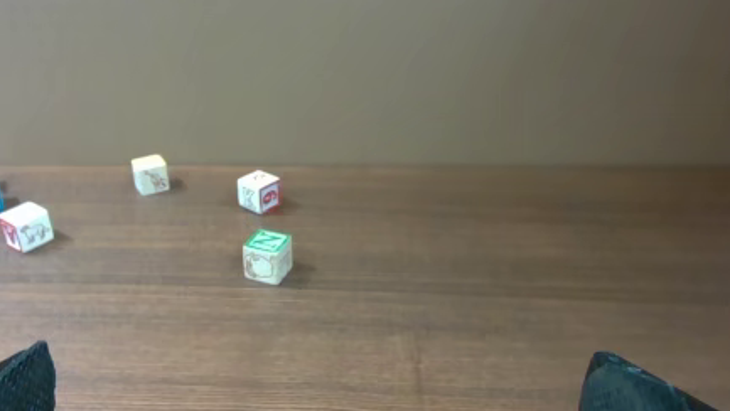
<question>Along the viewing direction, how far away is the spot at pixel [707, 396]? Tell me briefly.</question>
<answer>The depth of the spot at pixel [707, 396] is 350 millimeters.</answer>
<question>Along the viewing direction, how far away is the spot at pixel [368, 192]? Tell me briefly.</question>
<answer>The depth of the spot at pixel [368, 192] is 568 millimeters.</answer>
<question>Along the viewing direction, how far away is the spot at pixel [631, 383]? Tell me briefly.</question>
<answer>The depth of the spot at pixel [631, 383] is 86 millimeters.</answer>
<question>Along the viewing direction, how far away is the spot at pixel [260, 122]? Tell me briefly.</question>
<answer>The depth of the spot at pixel [260, 122] is 603 millimeters.</answer>
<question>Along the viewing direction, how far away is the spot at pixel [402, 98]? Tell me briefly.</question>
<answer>The depth of the spot at pixel [402, 98] is 603 millimeters.</answer>
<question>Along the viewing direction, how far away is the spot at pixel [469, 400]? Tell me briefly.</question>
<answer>The depth of the spot at pixel [469, 400] is 337 millimeters.</answer>
